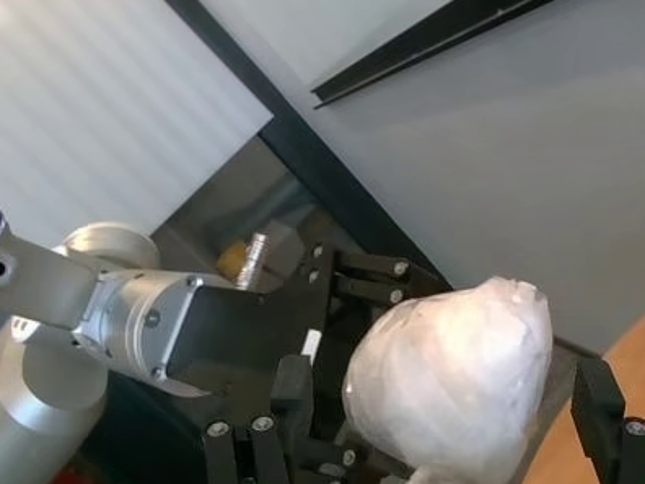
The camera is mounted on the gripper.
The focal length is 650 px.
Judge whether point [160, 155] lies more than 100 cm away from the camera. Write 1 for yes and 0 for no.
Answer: 1
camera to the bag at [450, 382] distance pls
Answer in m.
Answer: 0.142 m
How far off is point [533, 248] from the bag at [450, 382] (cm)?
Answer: 138.1 cm
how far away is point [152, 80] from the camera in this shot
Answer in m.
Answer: 2.137 m
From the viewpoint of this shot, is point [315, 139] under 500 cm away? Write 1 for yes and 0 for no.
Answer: 1
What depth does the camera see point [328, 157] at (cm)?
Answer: 236.8 cm
